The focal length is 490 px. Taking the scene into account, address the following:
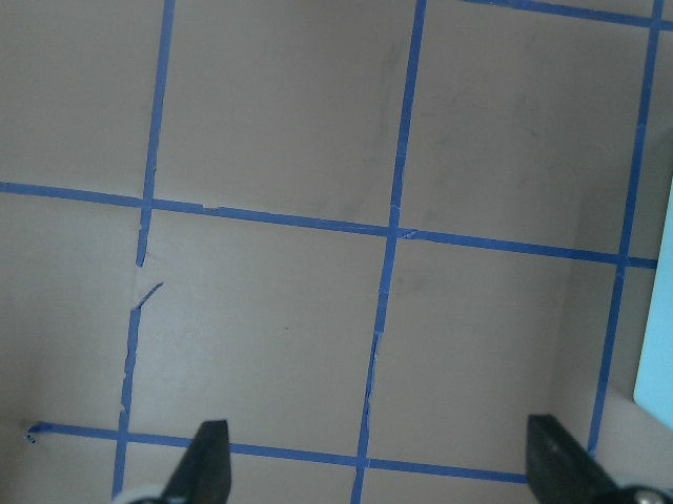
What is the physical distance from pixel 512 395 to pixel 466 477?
9.8cm

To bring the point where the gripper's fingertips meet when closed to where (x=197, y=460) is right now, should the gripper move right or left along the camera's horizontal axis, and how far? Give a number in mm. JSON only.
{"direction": "left", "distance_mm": 47}

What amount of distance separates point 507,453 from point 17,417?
1.653 feet

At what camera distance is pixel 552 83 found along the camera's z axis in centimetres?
48.4

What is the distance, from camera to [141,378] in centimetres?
49.5

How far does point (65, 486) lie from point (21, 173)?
1.055ft

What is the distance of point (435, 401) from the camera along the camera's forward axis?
0.502 m

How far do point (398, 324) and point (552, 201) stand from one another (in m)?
0.199

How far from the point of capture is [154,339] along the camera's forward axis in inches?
19.39

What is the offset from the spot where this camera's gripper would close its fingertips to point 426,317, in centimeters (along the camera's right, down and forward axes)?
(7.7, 0.9, 33.6)

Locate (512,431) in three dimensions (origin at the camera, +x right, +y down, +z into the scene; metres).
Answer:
(0.180, 0.185, 0.505)

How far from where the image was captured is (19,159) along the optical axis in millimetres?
479

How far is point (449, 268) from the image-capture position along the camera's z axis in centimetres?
49.3

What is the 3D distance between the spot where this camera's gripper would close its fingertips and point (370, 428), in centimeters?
36.4

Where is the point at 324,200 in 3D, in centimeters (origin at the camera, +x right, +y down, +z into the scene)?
(-1.4, -5.2, 48.7)

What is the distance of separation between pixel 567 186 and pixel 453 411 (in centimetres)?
25.5

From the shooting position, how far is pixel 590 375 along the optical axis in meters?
0.503

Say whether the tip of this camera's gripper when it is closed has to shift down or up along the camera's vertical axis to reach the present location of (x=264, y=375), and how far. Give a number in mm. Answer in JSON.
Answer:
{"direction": "down", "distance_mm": 68}

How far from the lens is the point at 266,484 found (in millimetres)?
504

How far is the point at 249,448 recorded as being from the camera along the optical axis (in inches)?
19.72

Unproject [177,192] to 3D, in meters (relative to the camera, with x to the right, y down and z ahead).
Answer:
(-0.160, -0.059, 0.484)

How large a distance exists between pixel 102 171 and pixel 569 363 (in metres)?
0.509
